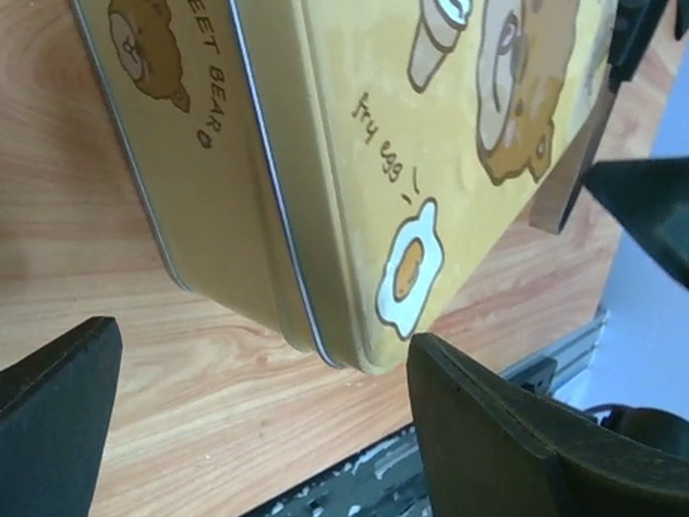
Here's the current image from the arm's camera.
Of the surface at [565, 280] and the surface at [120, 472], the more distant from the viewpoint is the surface at [565, 280].
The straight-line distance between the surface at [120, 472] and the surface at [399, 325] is 4.2 inches.
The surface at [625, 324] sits 31.6 inches from the camera.
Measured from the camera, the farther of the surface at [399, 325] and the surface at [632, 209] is the surface at [632, 209].
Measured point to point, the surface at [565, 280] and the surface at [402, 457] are 10.2 inches apart.
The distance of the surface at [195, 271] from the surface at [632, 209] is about 8.3 inches.
